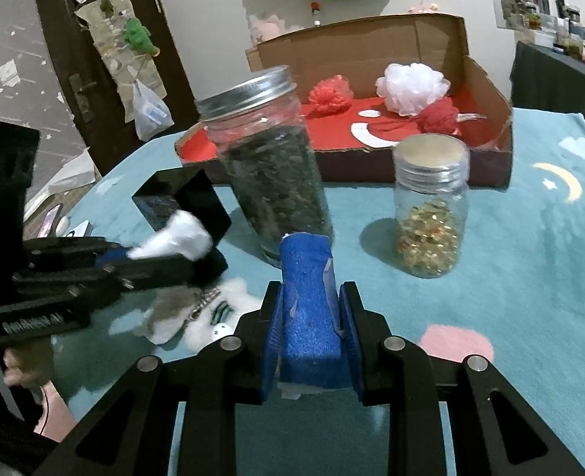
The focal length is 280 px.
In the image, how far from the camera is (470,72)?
0.869 feet

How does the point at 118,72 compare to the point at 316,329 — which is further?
the point at 118,72

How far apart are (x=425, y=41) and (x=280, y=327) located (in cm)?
43.0

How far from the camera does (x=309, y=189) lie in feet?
0.533

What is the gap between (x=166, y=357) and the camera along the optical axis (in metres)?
0.166

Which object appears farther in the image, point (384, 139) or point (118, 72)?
point (118, 72)

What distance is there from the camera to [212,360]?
7.1 centimetres

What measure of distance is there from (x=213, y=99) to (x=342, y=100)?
11.63 inches

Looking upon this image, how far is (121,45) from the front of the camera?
0.964 metres

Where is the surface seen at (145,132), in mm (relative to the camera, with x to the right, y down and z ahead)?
(-774, -529, 1217)

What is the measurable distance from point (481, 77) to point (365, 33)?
0.693ft

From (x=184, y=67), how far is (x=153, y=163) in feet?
4.507

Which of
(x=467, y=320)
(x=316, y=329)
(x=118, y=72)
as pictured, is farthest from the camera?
(x=118, y=72)

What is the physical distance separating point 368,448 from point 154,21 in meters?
1.912

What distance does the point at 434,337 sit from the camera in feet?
0.420

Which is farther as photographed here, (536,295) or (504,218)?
(504,218)

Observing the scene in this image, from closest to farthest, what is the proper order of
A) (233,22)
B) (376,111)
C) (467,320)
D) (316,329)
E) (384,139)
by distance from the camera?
(316,329), (467,320), (384,139), (376,111), (233,22)

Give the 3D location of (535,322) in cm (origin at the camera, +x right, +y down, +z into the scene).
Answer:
(13.5, 5.1, 10.5)

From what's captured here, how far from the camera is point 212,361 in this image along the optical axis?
7.1 centimetres

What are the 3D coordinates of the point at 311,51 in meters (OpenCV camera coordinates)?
(0.028, -0.310, 0.386)

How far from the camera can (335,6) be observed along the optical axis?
0.905 metres

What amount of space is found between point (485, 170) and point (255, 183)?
7.01 inches

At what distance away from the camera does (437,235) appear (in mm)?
135
